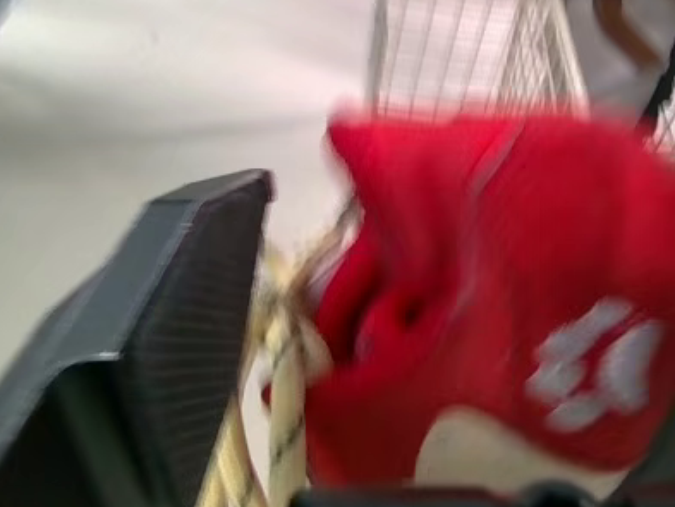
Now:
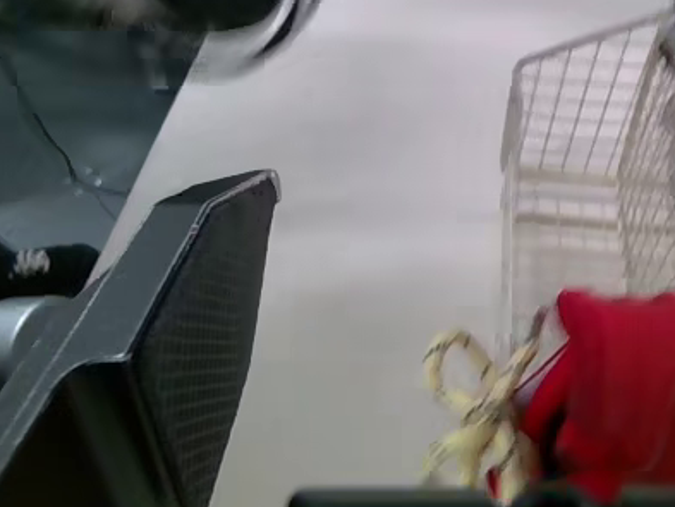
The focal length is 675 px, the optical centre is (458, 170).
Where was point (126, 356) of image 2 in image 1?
on the gripper
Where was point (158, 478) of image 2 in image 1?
on the gripper
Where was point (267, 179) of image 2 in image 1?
on the gripper
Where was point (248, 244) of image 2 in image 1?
on the gripper
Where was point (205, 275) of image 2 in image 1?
on the gripper
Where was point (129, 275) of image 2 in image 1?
on the gripper
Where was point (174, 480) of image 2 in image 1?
on the gripper
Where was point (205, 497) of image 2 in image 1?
on the gripper
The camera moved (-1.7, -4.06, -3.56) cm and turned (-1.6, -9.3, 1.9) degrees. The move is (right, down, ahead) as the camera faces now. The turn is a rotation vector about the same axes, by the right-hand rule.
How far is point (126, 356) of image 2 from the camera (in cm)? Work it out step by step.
In image 1: it moves with the camera, so can't triangulate
Depth by eye ≈ 5.8 cm
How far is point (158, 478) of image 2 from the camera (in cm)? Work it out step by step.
In image 1: it moves with the camera, so can't triangulate
Depth by eye ≈ 6.5 cm
